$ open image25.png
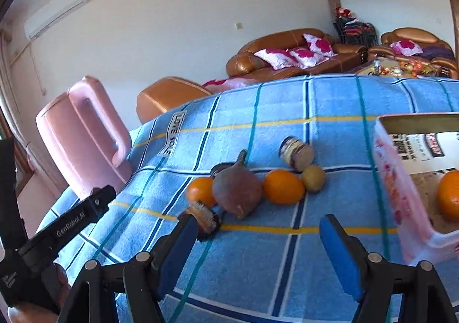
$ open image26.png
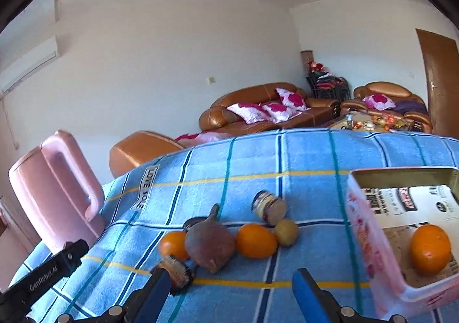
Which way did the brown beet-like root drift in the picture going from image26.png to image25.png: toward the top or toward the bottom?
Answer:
toward the top
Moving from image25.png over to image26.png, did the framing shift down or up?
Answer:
up
